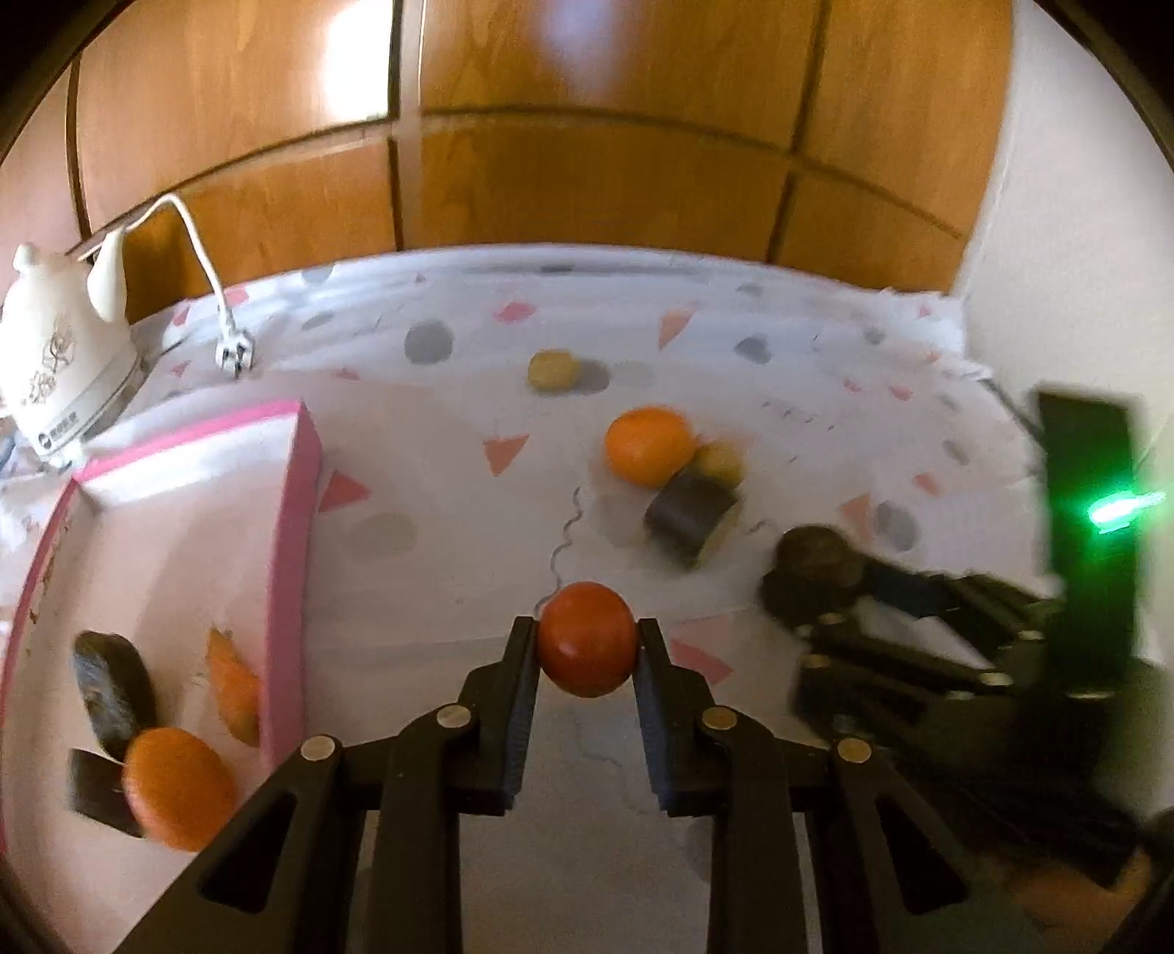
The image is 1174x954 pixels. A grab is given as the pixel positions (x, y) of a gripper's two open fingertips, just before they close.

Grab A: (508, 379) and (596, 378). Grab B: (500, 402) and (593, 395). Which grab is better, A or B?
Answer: A

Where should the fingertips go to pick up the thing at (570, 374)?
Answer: [[508, 378], [596, 378]]

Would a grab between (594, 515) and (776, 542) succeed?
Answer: Yes

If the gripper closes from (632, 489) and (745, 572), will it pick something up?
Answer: Yes

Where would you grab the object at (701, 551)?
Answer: [[626, 500], [752, 554]]

